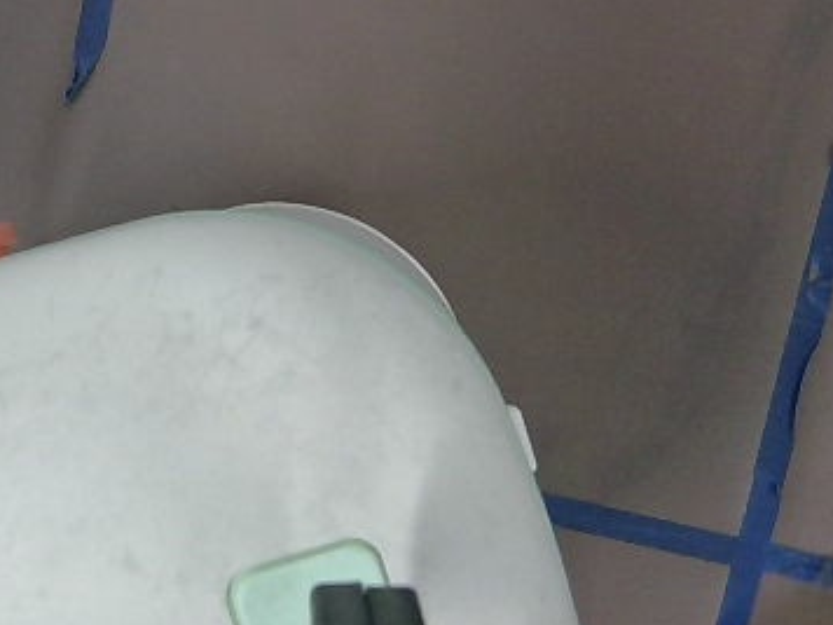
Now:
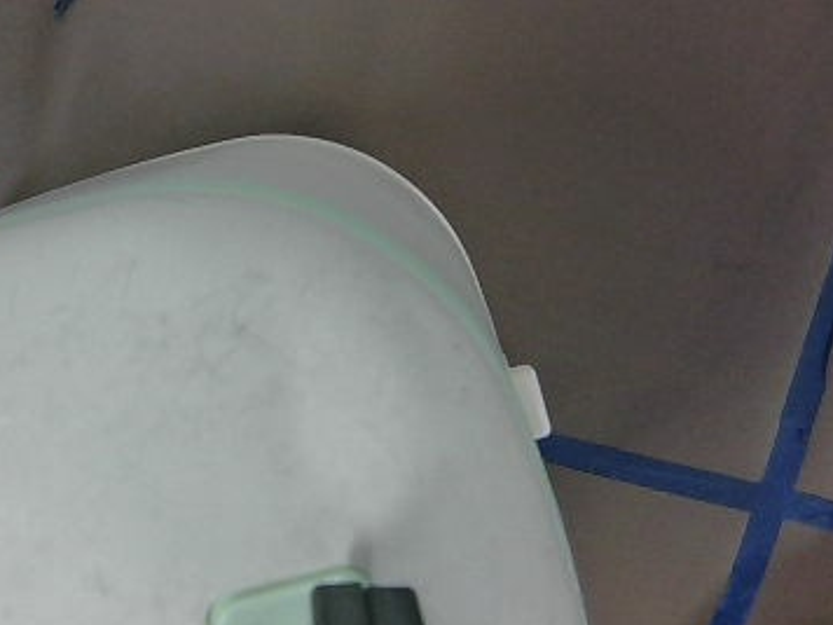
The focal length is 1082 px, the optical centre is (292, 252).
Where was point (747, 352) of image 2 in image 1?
[718, 408]
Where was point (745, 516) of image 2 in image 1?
[725, 569]
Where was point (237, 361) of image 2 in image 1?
[254, 351]
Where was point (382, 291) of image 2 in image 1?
[381, 294]
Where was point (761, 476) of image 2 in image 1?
[739, 530]
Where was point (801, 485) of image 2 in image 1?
[777, 538]
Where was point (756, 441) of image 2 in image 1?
[732, 495]
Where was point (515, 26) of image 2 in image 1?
[490, 107]
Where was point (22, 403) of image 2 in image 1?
[60, 394]
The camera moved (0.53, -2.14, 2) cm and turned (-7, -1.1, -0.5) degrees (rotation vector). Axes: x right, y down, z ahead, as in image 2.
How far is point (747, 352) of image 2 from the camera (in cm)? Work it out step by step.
Match in image 1: (718, 408)
Lens distortion: small
With the camera's turn undone = (718, 408) rotated by (7, 1.1, 0.5) degrees = (737, 279)
Parallax in y = 279 - 352 = -73 px
Pixels from centre = 279 - 252 = 27 px
Depth = (focal length * move down - pixels from centre * move ahead) / parallax = (1082 * (-2.14) - 27 * 2) / (-73) = (-2315.48 - 54) / (-73) = -2369.48 / (-73) = 32.5 cm
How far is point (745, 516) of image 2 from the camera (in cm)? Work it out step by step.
Match in image 1: (725, 569)
Lens distortion: small
With the camera's turn undone = (725, 569) rotated by (7, 1.1, 0.5) degrees = (735, 435)
Parallax in y = 435 - 516 = -81 px
Pixels from centre = 435 - 252 = 183 px
Depth = (focal length * move down - pixels from centre * move ahead) / parallax = (1082 * (-2.14) - 183 * 2) / (-81) = (-2315.48 - 366) / (-81) = -2681.48 / (-81) = 33.1 cm
